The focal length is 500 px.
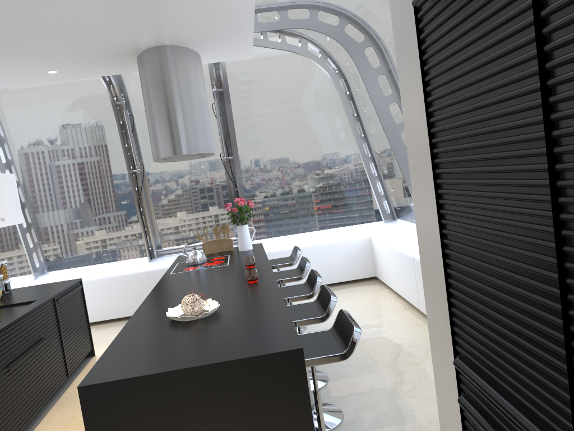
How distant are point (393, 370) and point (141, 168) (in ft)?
14.1

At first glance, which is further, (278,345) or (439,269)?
(278,345)

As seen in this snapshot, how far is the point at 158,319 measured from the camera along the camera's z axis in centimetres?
313

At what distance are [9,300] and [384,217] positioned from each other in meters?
4.80

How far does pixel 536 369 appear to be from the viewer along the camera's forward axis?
111cm

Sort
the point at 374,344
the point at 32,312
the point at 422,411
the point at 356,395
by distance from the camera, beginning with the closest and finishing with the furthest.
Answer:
the point at 422,411 → the point at 356,395 → the point at 32,312 → the point at 374,344

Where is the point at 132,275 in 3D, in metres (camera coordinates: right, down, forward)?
(-2.06, 0.80, 6.61)

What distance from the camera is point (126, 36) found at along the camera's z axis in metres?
3.96

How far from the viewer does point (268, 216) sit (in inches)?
282

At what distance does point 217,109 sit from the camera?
20.5ft

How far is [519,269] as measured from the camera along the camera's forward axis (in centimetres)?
112

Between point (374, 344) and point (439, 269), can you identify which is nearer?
point (439, 269)

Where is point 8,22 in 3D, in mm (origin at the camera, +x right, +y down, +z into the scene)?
(-1859, -1287, 3314)

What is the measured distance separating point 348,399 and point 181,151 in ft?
8.17

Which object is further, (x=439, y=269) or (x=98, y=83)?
(x=98, y=83)

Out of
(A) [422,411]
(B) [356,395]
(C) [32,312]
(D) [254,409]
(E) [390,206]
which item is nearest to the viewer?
(D) [254,409]

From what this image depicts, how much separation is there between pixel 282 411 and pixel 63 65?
12.4ft

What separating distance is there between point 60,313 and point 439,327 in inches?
154

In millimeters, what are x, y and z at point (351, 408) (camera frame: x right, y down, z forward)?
(439, 1320, 3398)

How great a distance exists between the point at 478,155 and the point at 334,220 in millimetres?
6105

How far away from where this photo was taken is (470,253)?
137 cm

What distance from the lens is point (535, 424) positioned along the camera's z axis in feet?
3.64

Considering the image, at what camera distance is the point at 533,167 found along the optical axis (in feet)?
3.25
